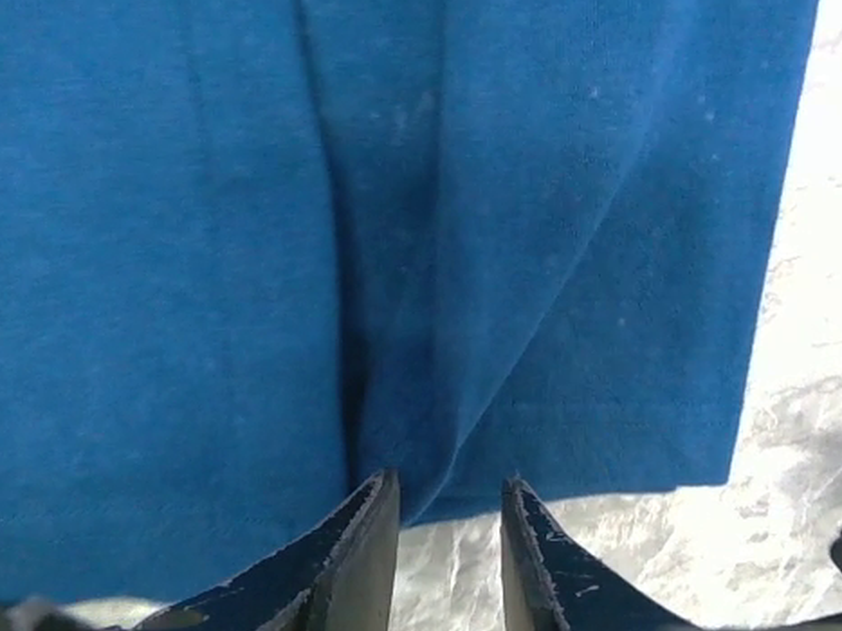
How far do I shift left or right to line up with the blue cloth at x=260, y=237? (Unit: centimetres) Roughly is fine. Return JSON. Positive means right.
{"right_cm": -4}

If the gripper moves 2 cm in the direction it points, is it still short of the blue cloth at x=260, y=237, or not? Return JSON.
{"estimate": true}

